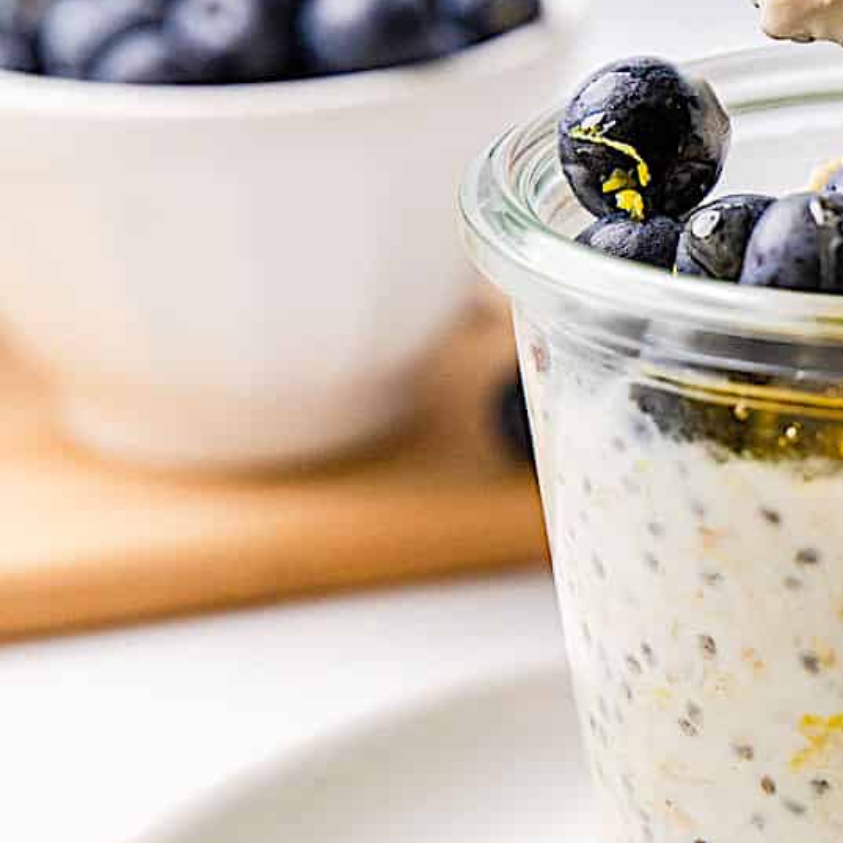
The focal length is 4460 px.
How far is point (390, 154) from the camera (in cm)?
57.8
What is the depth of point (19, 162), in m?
0.571
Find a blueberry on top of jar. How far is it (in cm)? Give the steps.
Position in the image: (642, 138)
Opposite edges: (558, 149), (730, 126)
Apparent span = √((730 − 558)² + (149 − 126)²) = 174 px
True span ≈ 1.6 cm
Distance from the camera = focal length × true span / apparent span = 4460 × 1.6 / 174 = 41.0 cm
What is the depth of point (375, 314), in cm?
59.2
